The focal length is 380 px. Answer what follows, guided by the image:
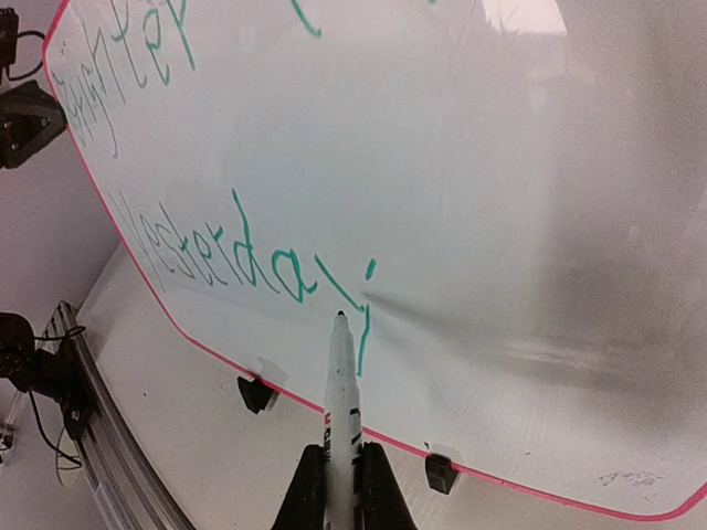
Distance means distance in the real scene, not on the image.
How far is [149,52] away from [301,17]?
8.5cm

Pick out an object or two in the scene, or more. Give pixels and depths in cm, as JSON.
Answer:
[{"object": "marker", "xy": [340, 387], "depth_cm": 10.2}]

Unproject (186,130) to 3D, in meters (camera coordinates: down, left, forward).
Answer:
(-0.057, 0.067, 0.144)

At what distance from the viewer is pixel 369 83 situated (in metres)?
0.087

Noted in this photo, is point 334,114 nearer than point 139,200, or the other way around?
point 334,114

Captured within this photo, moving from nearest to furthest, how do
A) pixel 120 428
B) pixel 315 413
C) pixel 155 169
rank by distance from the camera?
pixel 155 169
pixel 315 413
pixel 120 428

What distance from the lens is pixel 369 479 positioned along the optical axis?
73mm

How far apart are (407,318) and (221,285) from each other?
12.5cm

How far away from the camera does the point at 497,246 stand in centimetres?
9.4

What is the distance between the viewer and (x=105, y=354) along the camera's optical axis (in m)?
0.453

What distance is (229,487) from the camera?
0.268 m

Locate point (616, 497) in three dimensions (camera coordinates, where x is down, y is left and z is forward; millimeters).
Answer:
(110, -128, 125)

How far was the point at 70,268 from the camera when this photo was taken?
1.842 feet

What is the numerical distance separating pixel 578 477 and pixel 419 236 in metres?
0.136

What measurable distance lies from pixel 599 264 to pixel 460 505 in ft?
0.604

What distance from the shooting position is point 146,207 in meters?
0.220

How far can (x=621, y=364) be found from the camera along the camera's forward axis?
0.293 feet

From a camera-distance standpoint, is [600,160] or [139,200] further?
[139,200]
